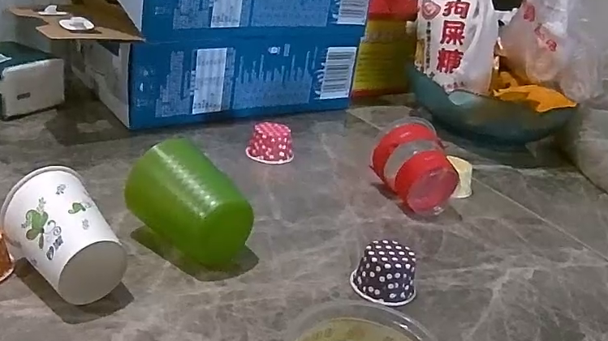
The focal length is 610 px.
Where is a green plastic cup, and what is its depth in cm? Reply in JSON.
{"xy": [176, 191], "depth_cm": 42.6}
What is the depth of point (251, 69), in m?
0.684
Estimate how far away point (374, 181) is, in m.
0.612
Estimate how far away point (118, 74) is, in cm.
63.8
